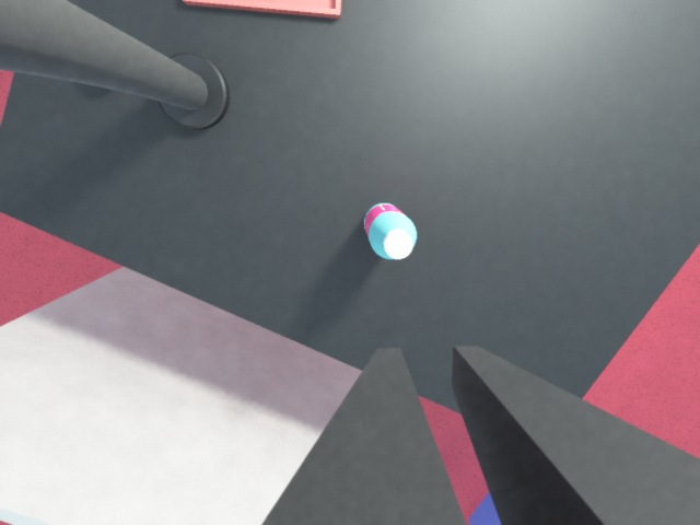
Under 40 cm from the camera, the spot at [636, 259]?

no

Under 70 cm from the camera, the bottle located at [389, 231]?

yes

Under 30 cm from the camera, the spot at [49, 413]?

no

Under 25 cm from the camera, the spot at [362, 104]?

no

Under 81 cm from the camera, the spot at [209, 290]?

yes

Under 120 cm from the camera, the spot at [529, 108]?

yes

